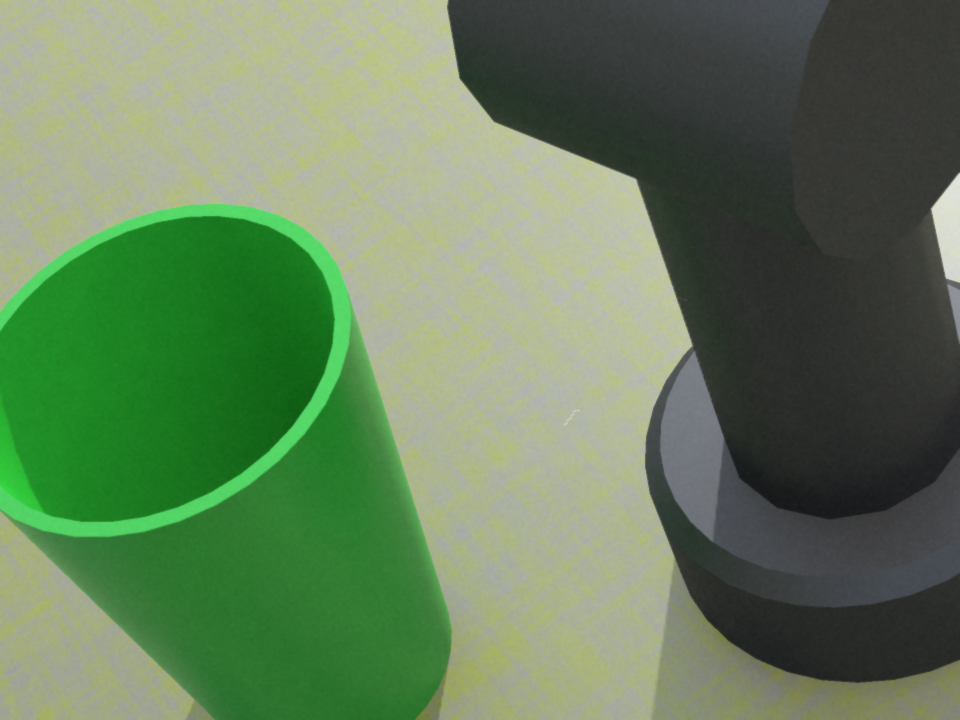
the cup at pixel (180, 412) depth value: 0.489 metres
pixel (252, 418) depth value: 0.494 metres
pixel (445, 33) depth value: 0.623 metres
pixel (137, 413) depth value: 0.483 metres
pixel (953, 16) depth value: 0.373 metres
pixel (46, 504) depth value: 0.457 metres
straight-line distance the cup at pixel (180, 412) to pixel (445, 33): 0.171 metres
depth at pixel (326, 475): 0.427 metres
